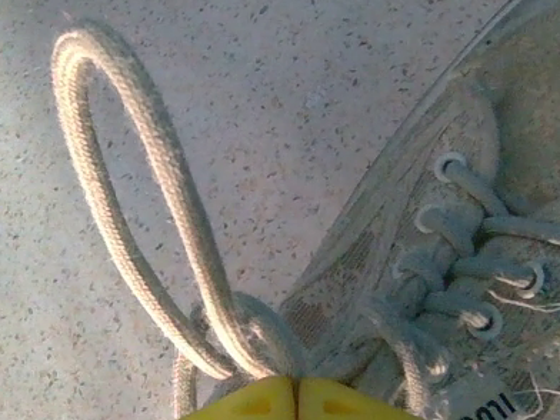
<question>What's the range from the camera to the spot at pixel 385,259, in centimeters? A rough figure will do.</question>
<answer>~15 cm</answer>
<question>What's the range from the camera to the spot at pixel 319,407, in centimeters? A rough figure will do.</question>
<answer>~8 cm</answer>
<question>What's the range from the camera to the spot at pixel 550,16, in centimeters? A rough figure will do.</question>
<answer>~15 cm</answer>
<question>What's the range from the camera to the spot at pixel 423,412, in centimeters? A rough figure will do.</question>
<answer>~11 cm</answer>
